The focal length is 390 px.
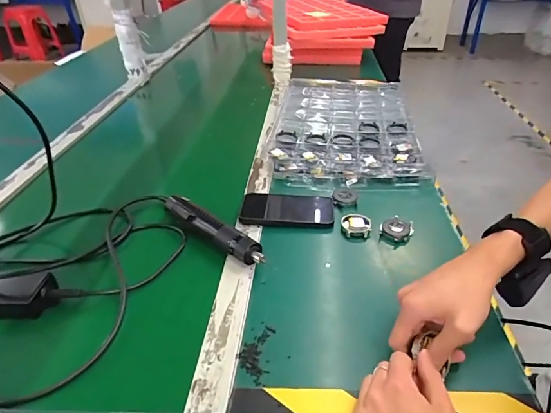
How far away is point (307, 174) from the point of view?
69.3 cm

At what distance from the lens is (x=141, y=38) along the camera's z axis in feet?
3.864

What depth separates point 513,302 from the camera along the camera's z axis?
40.7cm

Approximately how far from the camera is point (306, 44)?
4.152ft

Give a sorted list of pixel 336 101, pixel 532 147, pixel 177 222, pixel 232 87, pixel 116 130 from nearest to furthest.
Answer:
pixel 177 222
pixel 336 101
pixel 232 87
pixel 116 130
pixel 532 147

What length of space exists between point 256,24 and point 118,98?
1.113 meters

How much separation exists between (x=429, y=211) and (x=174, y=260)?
0.416m

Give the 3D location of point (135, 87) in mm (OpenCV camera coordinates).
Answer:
(-401, -345, 1151)

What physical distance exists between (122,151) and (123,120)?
95 mm

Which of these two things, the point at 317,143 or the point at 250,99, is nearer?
the point at 317,143

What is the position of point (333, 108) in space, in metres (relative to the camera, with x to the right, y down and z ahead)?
(0.141, -0.236, 0.918)

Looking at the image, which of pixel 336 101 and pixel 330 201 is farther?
pixel 336 101

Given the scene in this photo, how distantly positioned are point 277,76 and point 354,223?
70.0cm

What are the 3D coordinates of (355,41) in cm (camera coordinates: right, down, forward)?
(26.7, -54.9, 126.6)

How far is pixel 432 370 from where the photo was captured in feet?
1.143

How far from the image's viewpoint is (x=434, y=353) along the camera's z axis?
361mm

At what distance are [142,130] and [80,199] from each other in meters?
0.282

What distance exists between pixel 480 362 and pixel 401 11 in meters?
1.787

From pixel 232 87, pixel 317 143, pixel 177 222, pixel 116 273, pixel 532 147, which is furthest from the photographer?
pixel 532 147

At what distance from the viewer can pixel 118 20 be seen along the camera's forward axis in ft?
3.647

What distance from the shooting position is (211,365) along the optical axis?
1.346 ft

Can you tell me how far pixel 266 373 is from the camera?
1.311 feet

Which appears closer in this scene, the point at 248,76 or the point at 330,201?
the point at 330,201
